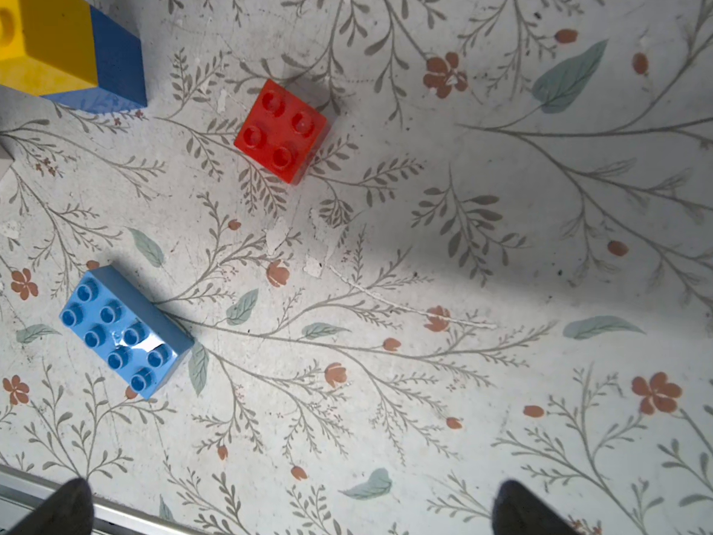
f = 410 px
Operator: What's your best estimate of how long the blue brick @ (110, 316) is, in mm?
Robot: Maybe 64 millimeters.
Operator: What's the camera depth reading for the yellow brick @ (18, 23), in mm?
Robot: 137 millimeters from the camera.
Operator: Please estimate how far the blue brick @ (110, 316) lies from the yellow brick @ (18, 23). Answer in mm.
Robot: Just about 122 millimeters.
